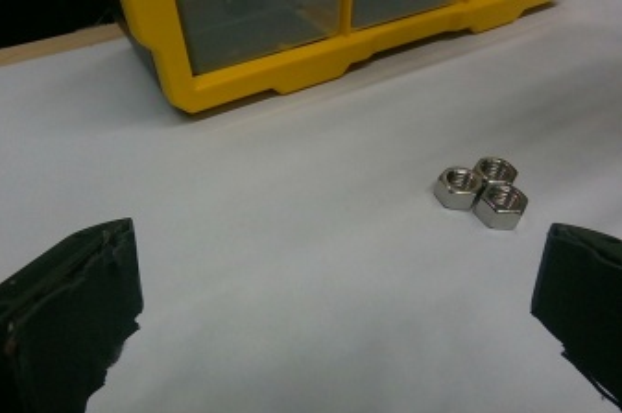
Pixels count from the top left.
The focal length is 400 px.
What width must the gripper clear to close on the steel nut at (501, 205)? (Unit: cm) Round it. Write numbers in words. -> Two centimetres
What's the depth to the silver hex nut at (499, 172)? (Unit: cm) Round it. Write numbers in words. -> Twenty-one centimetres
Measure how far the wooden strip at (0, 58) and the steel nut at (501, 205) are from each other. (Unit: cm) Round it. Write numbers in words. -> Forty-one centimetres
